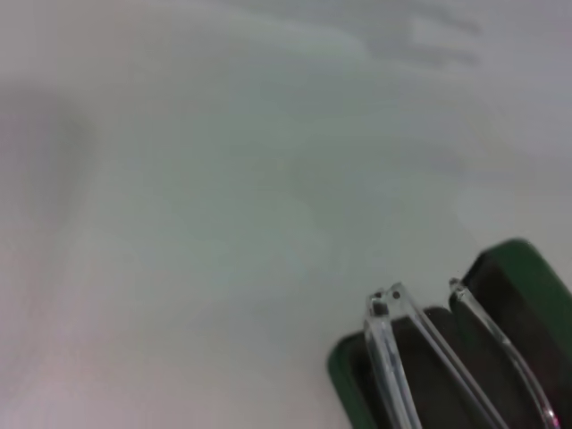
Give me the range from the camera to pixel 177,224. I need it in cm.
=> Somewhere near 27.2 cm.
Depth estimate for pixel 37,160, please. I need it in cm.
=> Maybe 27.7 cm.
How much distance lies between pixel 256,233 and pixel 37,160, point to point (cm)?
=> Approximately 11.7 cm.
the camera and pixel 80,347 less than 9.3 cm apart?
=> no
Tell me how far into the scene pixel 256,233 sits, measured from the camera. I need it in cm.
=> About 28.0 cm from the camera.
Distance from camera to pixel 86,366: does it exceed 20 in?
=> no
